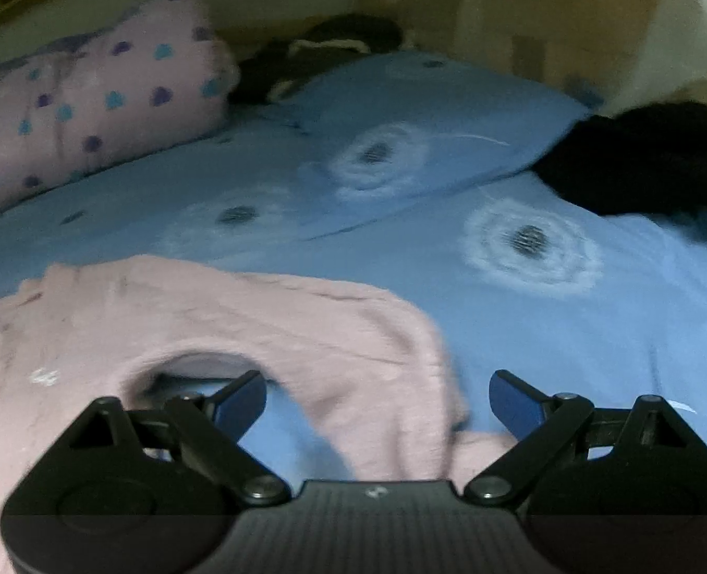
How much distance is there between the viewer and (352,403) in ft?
0.637

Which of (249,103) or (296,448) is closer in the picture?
(296,448)

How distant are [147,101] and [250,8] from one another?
0.703 meters

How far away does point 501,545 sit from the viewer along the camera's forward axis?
1.63 inches

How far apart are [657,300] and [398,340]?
0.219m

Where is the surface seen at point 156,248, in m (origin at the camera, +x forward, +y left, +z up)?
(0.387, 0.217, 0.042)

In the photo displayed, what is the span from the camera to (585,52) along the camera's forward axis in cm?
42.6

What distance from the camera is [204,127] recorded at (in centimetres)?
75.2

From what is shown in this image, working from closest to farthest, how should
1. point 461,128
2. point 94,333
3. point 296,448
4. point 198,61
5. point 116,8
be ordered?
point 296,448 < point 94,333 < point 461,128 < point 198,61 < point 116,8

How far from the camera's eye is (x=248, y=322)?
262 millimetres

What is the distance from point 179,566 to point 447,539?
3.7 centimetres

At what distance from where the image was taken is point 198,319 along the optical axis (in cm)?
27.3

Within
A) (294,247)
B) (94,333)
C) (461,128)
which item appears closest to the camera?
(94,333)

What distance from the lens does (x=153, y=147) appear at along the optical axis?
0.725 m

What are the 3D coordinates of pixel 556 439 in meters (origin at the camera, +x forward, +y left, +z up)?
(0.067, -0.041, -0.032)

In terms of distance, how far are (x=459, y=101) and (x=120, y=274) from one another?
47.7 cm

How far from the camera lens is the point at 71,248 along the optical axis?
1.396 feet

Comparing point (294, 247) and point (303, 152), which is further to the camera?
point (303, 152)

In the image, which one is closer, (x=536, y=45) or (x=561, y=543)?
(x=561, y=543)

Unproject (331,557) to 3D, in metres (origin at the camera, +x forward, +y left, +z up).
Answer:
(0.042, 0.003, -0.036)

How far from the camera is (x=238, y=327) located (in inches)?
10.10

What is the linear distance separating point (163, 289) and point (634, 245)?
1.397ft

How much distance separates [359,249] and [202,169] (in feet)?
1.385
